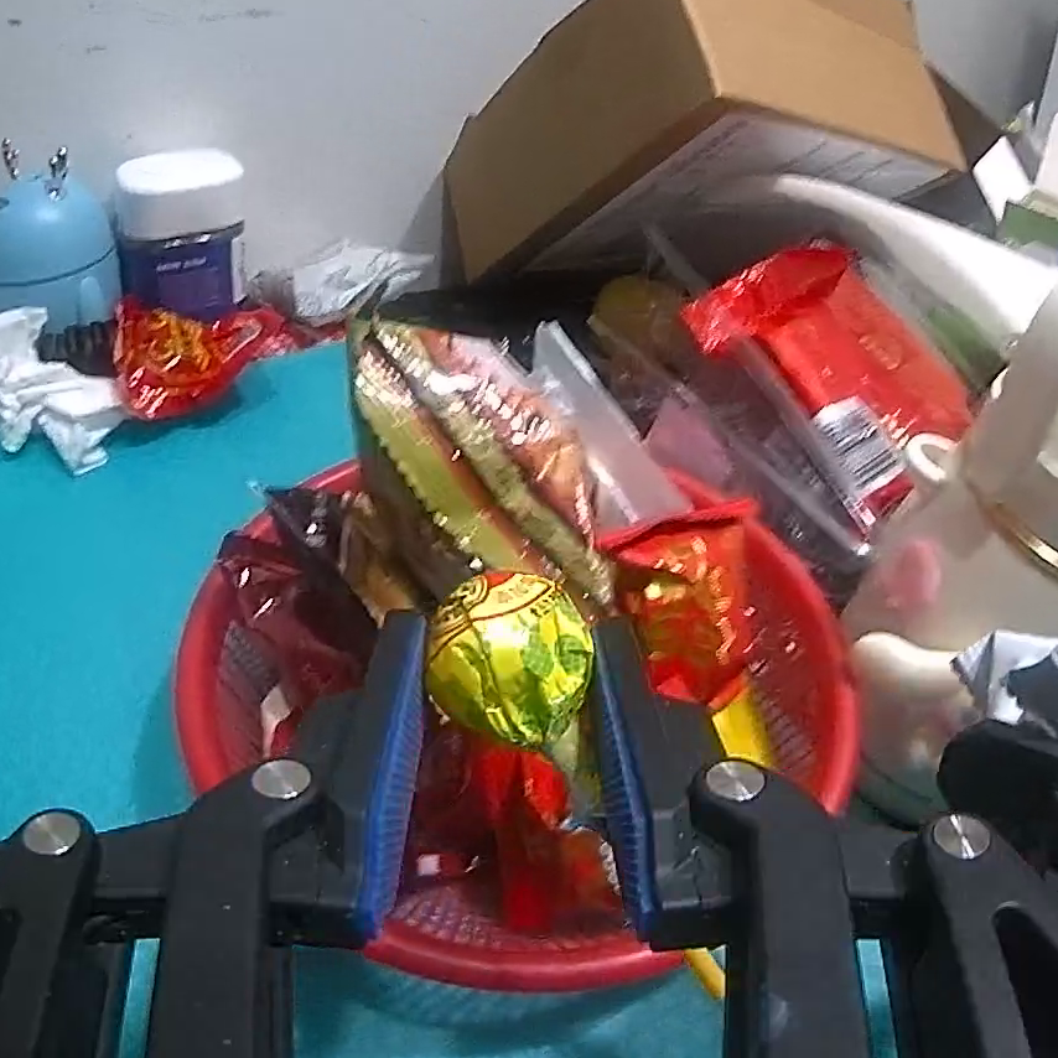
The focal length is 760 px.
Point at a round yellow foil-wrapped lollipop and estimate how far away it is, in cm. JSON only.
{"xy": [506, 639], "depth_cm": 10.7}
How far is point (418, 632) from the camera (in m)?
0.114
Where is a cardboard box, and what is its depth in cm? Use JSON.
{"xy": [734, 52], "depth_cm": 28.7}
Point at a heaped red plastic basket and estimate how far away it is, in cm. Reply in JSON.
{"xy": [823, 735], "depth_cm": 17.5}
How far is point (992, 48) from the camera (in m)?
0.670
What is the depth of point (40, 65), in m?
0.319
